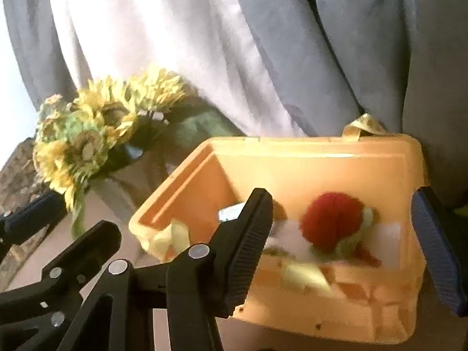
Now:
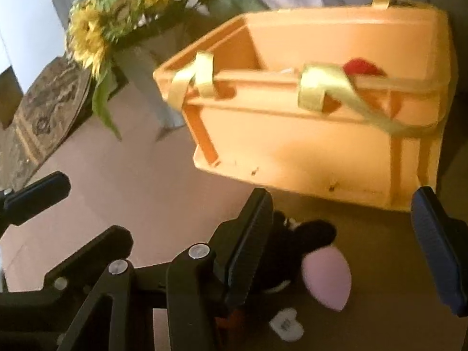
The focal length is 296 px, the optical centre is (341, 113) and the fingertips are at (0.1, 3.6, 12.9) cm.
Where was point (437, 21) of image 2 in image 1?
[410, 153]
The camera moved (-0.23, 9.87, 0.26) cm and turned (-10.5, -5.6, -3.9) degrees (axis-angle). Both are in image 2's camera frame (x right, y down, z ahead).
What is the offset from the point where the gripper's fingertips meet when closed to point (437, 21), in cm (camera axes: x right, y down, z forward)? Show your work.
Match in image 1: (410, 153)
Lens distortion: too large to triangulate
Estimated depth ≈ 28.7 cm
Right of the camera ≈ 10.0 cm
Down from the camera ≈ -9.6 cm
From the fingertips = (right, down, depth) - fingertips = (10.0, -9.6, 28.7) - (0.1, 3.6, 12.9) = (9.9, -13.2, 15.8) cm
Would the fingertips close on that exact spot? no
